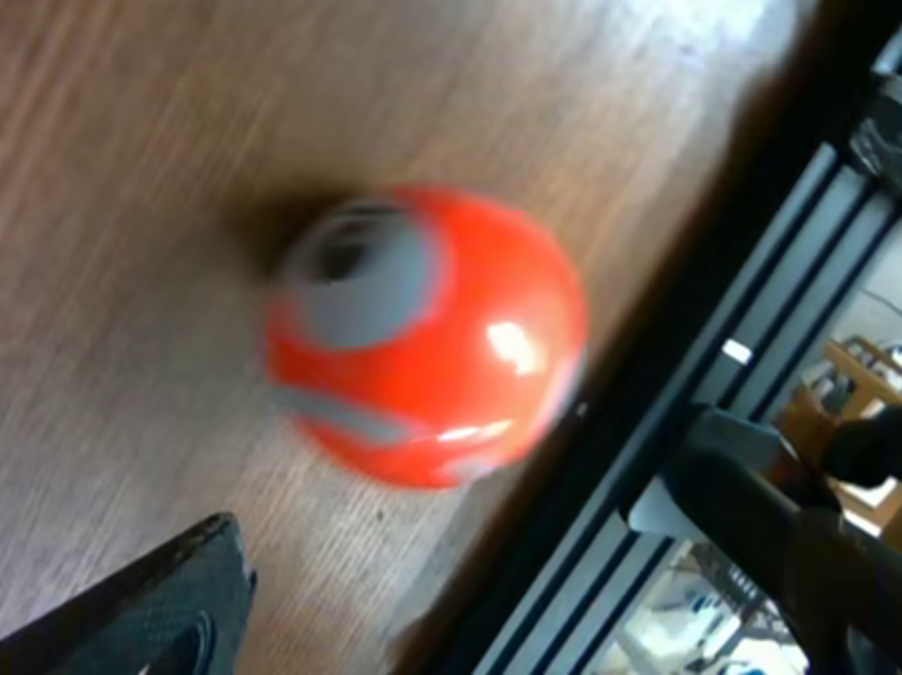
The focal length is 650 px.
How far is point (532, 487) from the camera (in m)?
0.21
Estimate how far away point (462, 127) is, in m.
0.14
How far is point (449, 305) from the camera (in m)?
0.10
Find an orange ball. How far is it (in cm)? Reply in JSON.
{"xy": [427, 325], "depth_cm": 10.3}
